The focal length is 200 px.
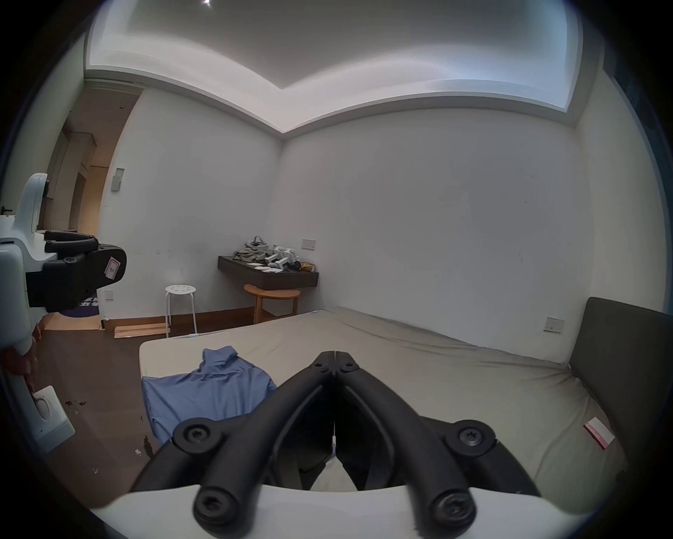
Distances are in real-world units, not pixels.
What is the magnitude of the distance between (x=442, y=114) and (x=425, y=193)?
77.7cm

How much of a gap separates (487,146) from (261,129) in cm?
238.7

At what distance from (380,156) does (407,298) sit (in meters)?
1.20

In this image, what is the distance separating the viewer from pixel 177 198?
142.6 cm

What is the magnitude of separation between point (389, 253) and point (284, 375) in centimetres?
114.4

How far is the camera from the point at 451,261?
48.09 inches

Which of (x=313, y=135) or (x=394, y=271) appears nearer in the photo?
(x=394, y=271)

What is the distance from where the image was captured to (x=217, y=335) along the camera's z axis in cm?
80.9

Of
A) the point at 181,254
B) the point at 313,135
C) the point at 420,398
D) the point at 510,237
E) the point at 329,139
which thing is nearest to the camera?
the point at 420,398

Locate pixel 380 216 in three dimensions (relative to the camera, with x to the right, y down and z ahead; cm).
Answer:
(35.2, -42.5, 152.2)

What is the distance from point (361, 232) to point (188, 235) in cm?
167.5

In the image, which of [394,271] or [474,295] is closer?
[474,295]

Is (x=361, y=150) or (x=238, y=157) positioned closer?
(x=361, y=150)

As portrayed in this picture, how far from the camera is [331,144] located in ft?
5.92

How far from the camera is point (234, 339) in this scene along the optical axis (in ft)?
2.68

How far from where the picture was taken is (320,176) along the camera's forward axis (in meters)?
1.88

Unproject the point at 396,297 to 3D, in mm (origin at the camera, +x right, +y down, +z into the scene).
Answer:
(450, 208, 1448)

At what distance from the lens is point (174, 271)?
1.54 metres

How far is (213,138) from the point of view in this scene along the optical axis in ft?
5.04

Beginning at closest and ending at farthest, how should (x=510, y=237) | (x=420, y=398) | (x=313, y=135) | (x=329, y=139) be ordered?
1. (x=420, y=398)
2. (x=510, y=237)
3. (x=329, y=139)
4. (x=313, y=135)

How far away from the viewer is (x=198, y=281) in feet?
5.80

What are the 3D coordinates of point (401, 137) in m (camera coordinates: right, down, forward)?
(0.553, -1.128, 1.398)

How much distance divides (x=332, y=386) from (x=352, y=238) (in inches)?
63.89
